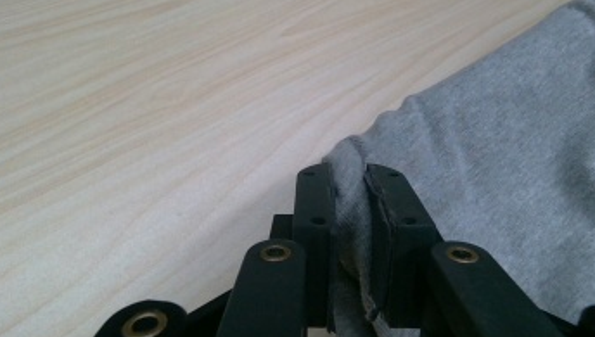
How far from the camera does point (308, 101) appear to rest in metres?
0.208

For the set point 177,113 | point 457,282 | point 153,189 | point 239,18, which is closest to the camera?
point 457,282

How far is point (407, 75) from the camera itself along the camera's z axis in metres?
0.222

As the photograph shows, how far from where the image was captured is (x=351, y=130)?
200mm

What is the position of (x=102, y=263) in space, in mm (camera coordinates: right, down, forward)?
(-82, 40, 161)

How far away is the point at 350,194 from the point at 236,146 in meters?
0.089

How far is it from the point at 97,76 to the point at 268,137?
3.90 inches

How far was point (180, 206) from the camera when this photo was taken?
0.175 m

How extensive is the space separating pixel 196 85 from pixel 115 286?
0.109m

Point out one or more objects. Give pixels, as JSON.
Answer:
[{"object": "grey garment", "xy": [547, 159]}]

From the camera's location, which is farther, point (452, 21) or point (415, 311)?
point (452, 21)

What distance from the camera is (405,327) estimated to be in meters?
0.080

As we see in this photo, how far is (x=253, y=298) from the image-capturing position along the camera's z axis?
0.201 ft

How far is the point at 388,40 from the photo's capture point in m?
0.234

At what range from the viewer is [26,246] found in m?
0.163

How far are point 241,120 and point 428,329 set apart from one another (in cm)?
14.9

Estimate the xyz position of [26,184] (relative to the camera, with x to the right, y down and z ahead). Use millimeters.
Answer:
(-123, 7, 176)

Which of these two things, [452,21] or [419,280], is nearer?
[419,280]
